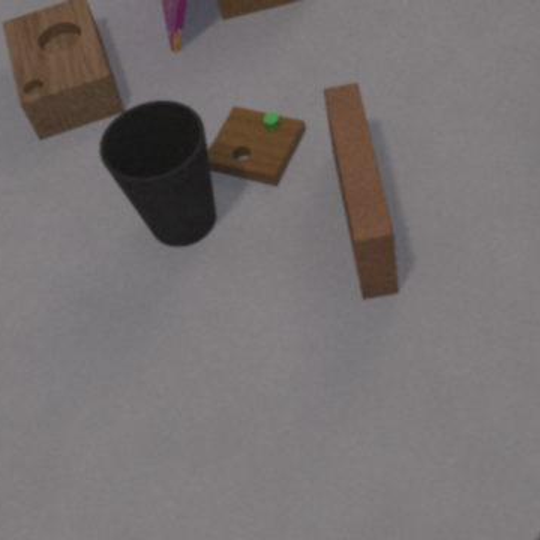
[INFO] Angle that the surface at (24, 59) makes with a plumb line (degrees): 90 deg
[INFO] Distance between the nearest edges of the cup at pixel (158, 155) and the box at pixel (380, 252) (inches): 3.4 inches
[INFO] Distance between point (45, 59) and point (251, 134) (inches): 7.4 inches
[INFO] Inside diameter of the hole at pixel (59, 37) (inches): 1.5 inches
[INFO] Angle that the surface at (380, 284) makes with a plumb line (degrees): 0 deg
